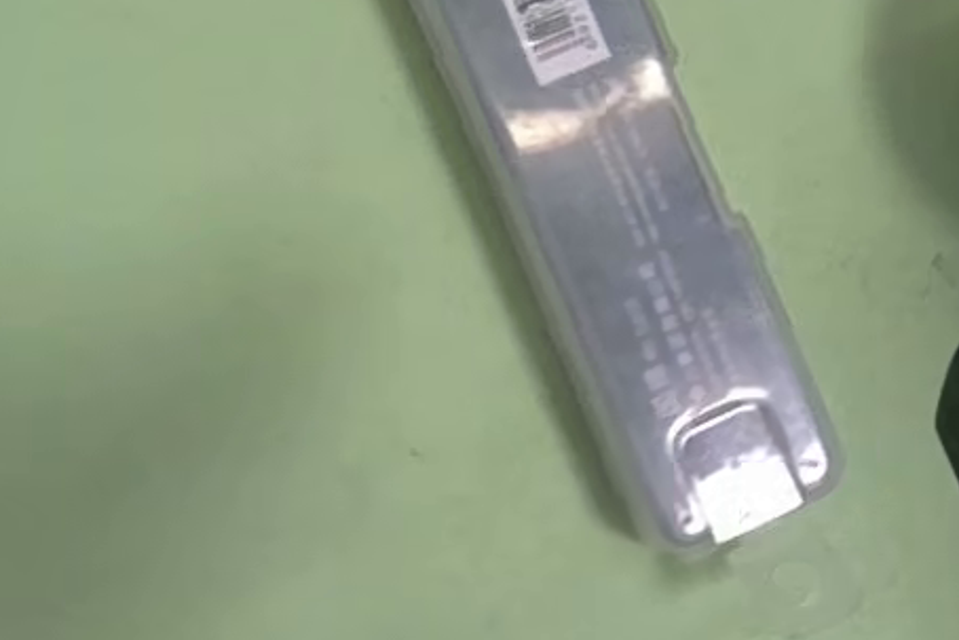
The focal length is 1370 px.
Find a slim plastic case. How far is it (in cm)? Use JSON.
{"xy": [611, 178], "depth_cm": 22.5}
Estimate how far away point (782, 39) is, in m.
0.24
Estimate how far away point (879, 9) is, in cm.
24.1
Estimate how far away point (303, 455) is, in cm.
23.8
